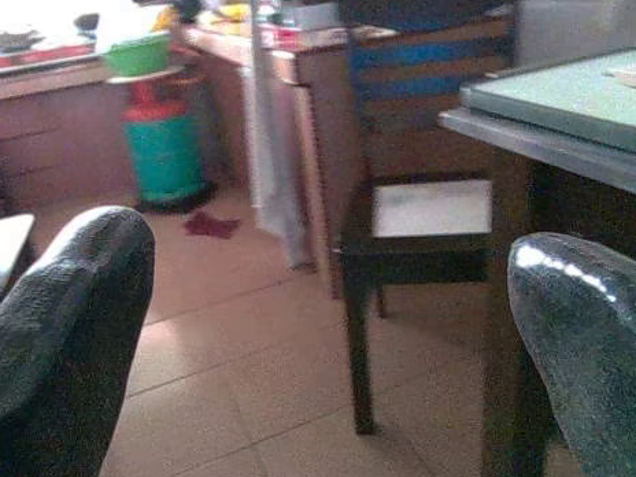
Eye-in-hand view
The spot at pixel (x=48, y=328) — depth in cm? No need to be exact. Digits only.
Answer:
6
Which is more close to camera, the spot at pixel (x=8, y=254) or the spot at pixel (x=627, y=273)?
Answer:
spot at pixel (x=627, y=273)
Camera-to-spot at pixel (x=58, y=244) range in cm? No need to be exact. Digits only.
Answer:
8
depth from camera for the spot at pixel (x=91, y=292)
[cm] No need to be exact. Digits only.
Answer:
7
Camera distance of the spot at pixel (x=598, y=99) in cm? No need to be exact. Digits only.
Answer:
51
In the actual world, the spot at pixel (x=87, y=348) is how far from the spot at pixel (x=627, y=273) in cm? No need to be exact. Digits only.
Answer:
7
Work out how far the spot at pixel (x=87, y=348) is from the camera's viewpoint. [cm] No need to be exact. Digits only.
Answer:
7
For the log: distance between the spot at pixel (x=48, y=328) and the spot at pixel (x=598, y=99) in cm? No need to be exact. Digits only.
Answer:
54
